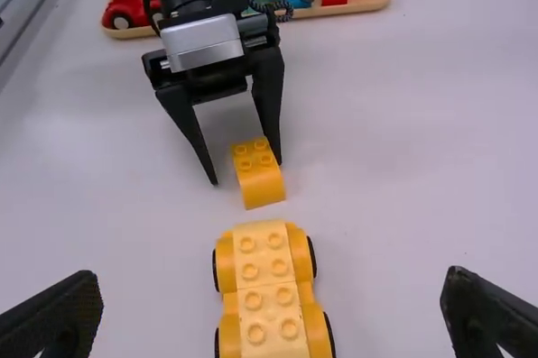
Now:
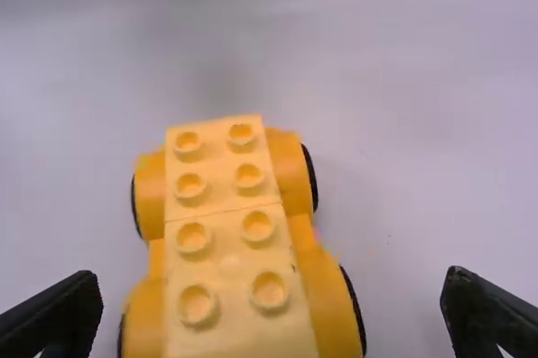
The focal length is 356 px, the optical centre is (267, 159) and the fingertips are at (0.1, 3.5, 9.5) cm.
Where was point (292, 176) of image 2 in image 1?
[302, 261]
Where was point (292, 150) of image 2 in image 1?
[301, 242]
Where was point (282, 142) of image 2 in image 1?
[296, 236]
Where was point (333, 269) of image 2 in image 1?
[320, 315]
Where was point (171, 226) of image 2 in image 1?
[241, 292]
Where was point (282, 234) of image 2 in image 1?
[296, 298]
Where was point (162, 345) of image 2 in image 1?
[239, 352]
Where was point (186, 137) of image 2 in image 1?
[245, 241]
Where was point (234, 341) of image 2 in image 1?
[272, 351]
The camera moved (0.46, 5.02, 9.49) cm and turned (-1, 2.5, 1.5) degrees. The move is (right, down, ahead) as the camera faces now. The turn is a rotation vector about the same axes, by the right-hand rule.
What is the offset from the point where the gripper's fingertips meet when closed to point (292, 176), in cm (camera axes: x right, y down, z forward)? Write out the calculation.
In image 1: (302, 261)
Lens distortion: small
Without the rotation = (302, 261) rotated by (1, -2.5, -1.5) degrees = (289, 253)
Disparity in y = 253 - 176 = 77 px
Pixels from centre = 253 - 159 = 94 px
Depth = (focal length · move down - pixels from centre · move ahead) / disparity = (356 · 5.02 - 94 · 9.49) / 77 = (1787.12 - 892.06) / 77 = 895.06 / 77 = 11.6 cm
Right of the camera = (x - centre x) · depth / focal length = (292 - 267) · 11.6 / 356 = 0.8 cm
Down from the camera = (y - centre y) · depth / focal length = (176 - 159) · 11.6 / 356 = 0.6 cm
From the fingertips = (right, down, depth) - fingertips = (0.8, 0.6, 11.6) - (0.1, 3.5, 9.5) = (0.7, -2.9, 2.1) cm
Would closing now pinch that exact spot? no
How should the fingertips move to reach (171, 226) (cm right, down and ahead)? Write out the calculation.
In image 1: (241, 292)
Lens distortion: small
Without the rotation = (241, 292) rotated by (1, -2.5, -1.5) degrees = (229, 286)
Disparity in y = 286 - 226 = 60 px
Pixels from centre = 286 - 159 = 127 px
Depth = (focal length · move down - pixels from centre · move ahead) / disparity = (356 · 5.02 - 127 · 9.49) / 60 = (1787.12 - 1205.23) / 60 = 581.89 / 60 = 9.7 cm
Right of the camera = (x - centre x) · depth / focal length = (171 - 267) · 9.7 / 356 = -2.6 cm
Down from the camera = (y - centre y) · depth / focal length = (226 - 159) · 9.7 / 356 = 1.8 cm
From the fingertips = (right, down, depth) - fingertips = (-2.6, 1.8, 9.7) - (0.1, 3.5, 9.5) = (-2.7, -1.7, 0.2) cm
Would closing now pinch that exact spot? maybe
